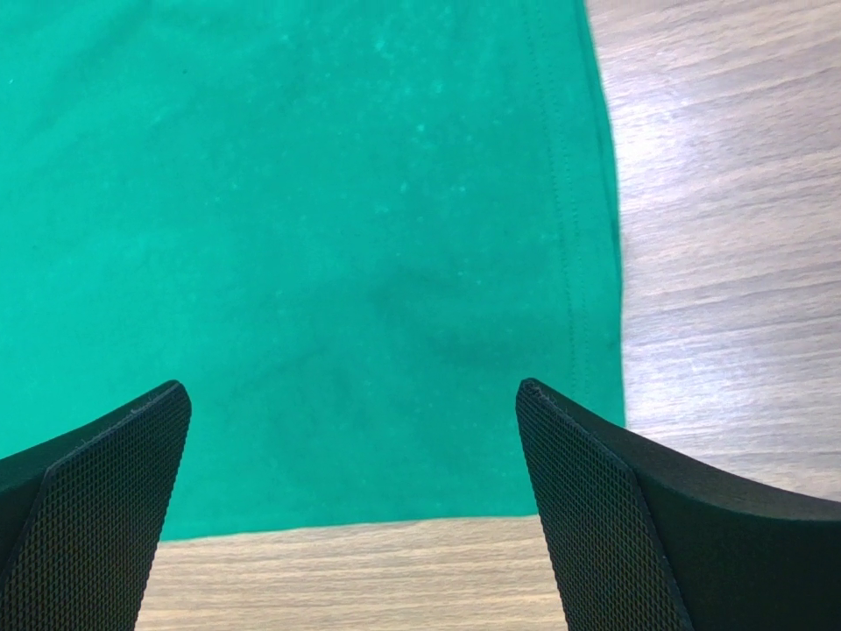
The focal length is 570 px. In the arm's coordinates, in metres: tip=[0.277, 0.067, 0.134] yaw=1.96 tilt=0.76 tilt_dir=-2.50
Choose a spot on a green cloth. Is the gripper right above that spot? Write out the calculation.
Green cloth: pixel (261, 200)
Going straight down, the gripper lands at: (422, 328)
Offset right in the picture ≈ -0.077 m
Offset up in the picture ≈ 0.062 m
Picture right, in the arm's axes = (cos(yaw), sin(yaw)) = (cos(1.96), sin(1.96)) = (-0.379, 0.925)
Picture up, in the arm's axes = (-sin(yaw), cos(yaw)) = (-0.925, -0.379)
Move = offset right × picture right + offset up × picture up = -0.077 × (-0.379, 0.925) + 0.062 × (-0.925, -0.379) = (-0.028, -0.095) m
Goal = tip + move = (0.277, 0.067) + (-0.028, -0.095) = (0.249, -0.028) m
Length of the move = √((-0.028)² + (-0.095)²) = 0.099 m
Lined up (within 0.02 m)? 0.099 ≥ 0.02, so no
